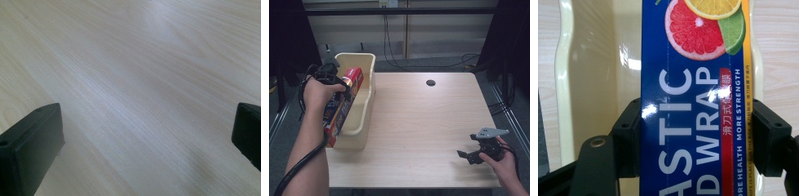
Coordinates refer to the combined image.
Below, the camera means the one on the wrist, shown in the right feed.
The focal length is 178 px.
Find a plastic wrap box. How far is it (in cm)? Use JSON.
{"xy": [693, 101], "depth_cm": 8.2}
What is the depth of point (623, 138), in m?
0.07
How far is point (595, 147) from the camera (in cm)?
6.3
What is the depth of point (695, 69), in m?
0.08
